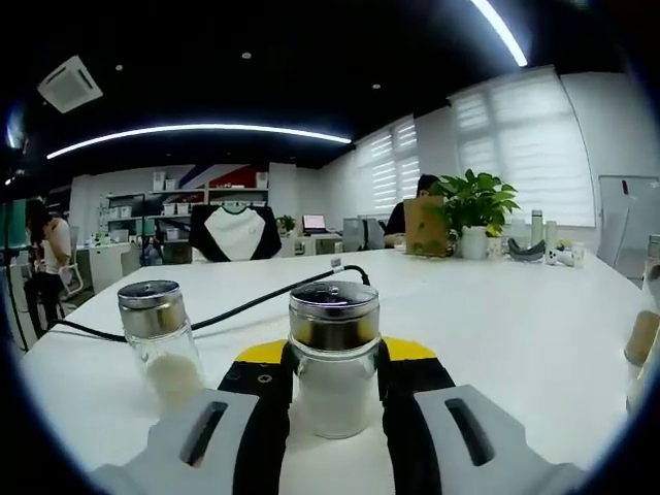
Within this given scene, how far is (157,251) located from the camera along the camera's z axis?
2.928 meters

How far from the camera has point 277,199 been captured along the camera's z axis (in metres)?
4.780

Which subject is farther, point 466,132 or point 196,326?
point 466,132

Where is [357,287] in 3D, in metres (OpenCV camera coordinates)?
(0.010, 0.021, 0.106)

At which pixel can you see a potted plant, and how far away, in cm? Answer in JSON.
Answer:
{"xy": [474, 206], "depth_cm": 67.3}

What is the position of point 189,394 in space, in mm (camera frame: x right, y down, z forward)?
(-90, 91, 85)

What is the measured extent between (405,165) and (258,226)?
2.678 m

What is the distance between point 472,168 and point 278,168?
13.638ft

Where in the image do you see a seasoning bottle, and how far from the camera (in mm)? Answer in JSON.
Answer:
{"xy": [332, 320], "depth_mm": 84}

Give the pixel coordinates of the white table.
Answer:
[517, 320]

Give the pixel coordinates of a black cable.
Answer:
[254,303]

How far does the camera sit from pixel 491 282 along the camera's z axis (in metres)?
0.397

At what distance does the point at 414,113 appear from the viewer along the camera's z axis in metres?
2.677

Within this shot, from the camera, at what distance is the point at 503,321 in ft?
0.683

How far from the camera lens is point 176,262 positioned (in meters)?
3.577

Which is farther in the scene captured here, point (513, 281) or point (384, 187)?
point (384, 187)

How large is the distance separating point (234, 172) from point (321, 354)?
514.4 cm

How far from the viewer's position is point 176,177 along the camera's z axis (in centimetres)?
367.7

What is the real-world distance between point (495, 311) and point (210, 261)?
975 millimetres

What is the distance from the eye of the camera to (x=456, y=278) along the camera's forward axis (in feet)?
1.489

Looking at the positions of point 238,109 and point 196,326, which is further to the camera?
point 238,109
